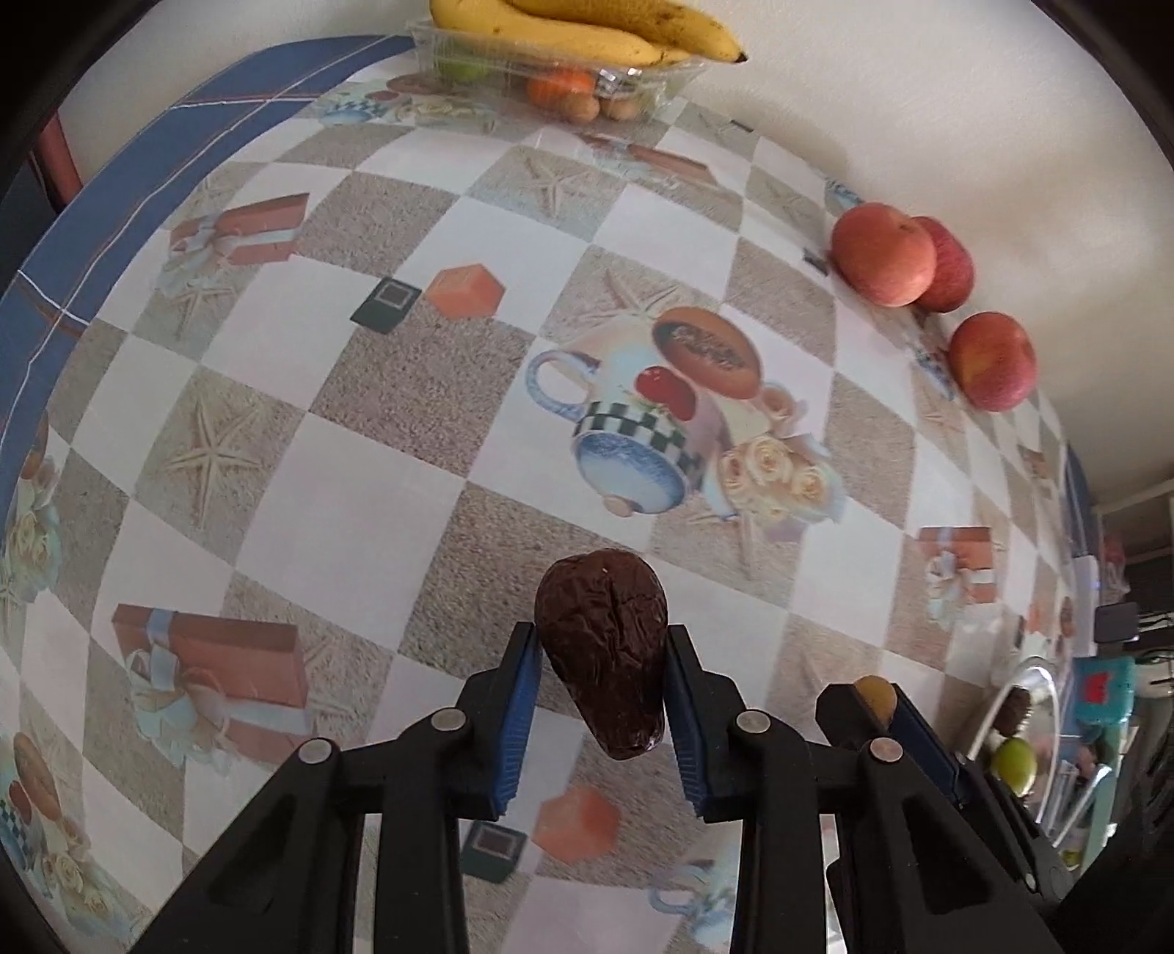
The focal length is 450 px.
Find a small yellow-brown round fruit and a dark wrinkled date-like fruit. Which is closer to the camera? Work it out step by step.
Small yellow-brown round fruit: at (878, 693), depth ≈ 12.9 cm
Dark wrinkled date-like fruit: at (601, 610), depth ≈ 10.5 cm
Comparison: 10.5 < 12.9
Answer: dark wrinkled date-like fruit
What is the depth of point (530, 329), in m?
0.16
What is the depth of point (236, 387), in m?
0.13
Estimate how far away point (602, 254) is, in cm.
18.0
